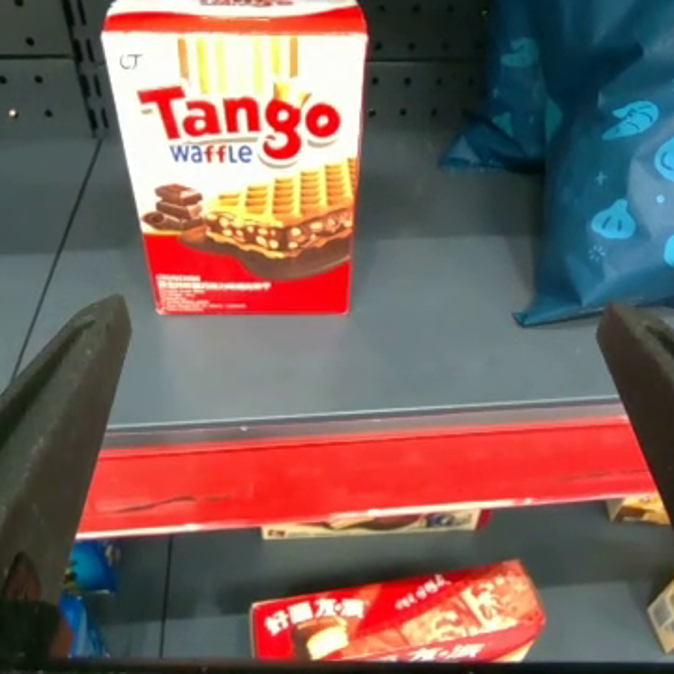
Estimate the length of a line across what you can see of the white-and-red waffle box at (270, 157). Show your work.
Physical size ≈ 9.7 cm
Endpoints: (126, 157), (358, 157)
Apparent size = 358 - 126 = 232 px
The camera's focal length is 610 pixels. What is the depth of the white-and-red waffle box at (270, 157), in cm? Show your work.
Depth = focal length × physical size / apparent size = 610 × 9.7 / 232 = 25.5 cm
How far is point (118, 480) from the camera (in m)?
0.260
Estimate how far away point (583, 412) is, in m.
0.273
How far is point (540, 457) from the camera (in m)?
0.277
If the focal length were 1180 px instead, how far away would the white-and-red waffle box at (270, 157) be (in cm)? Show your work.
Depth = focal length × physical size / apparent size = 1180 × 9.7 / 232 = 49.3 cm
